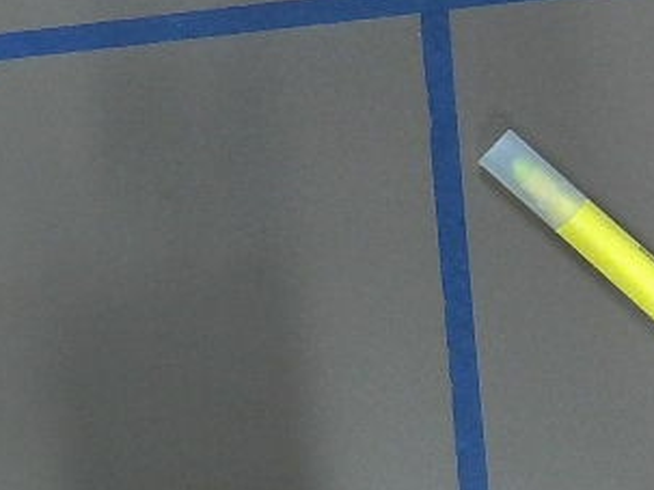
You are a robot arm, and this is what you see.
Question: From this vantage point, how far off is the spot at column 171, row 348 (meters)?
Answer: Roughly 0.363 m.

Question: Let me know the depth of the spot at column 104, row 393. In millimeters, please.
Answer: Estimated at 364 mm.

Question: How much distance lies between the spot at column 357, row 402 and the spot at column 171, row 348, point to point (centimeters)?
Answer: Estimated: 7.0 cm.

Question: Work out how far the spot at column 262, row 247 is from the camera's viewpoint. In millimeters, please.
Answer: 361 mm or so.

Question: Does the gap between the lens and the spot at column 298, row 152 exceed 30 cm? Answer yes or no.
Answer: yes

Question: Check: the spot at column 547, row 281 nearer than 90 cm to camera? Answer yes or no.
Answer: yes

